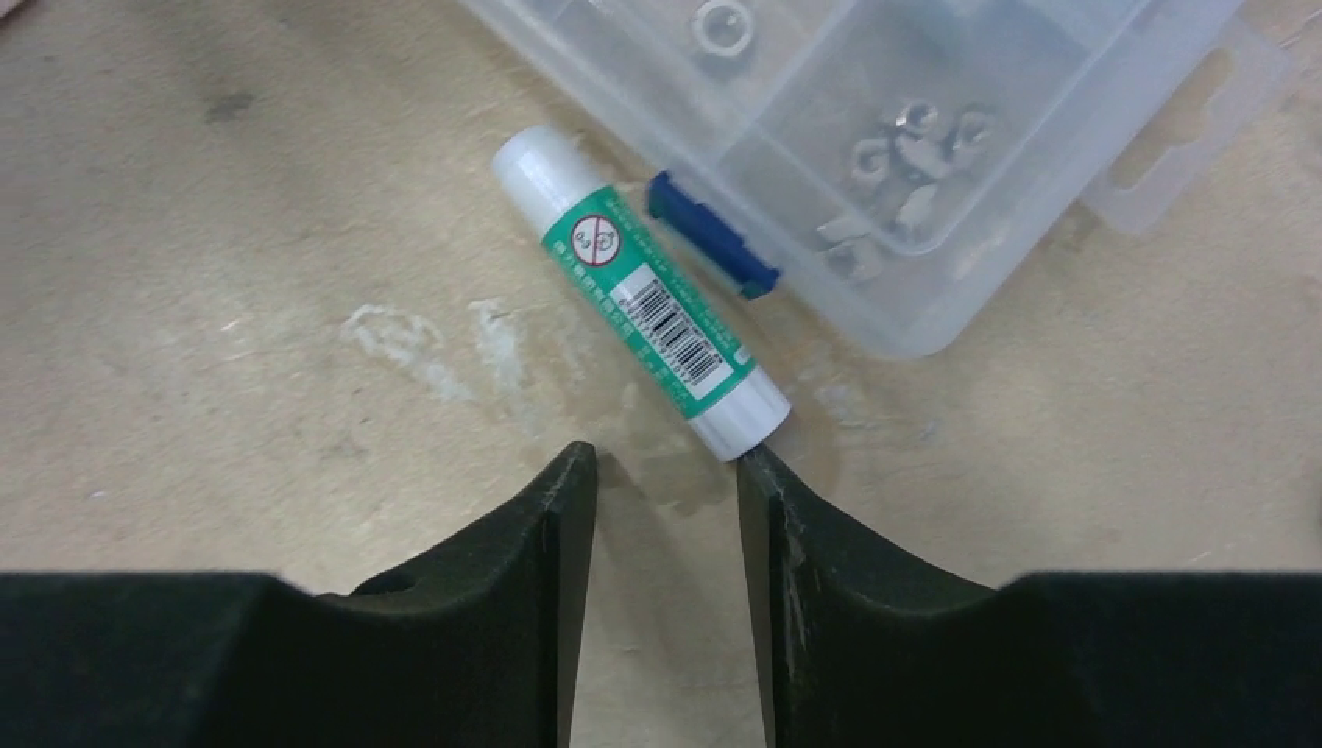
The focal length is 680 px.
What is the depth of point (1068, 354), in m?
0.16
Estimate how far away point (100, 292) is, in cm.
14.8
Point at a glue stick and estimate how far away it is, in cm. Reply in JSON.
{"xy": [599, 242], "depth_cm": 13.1}
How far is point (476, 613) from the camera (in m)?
0.07
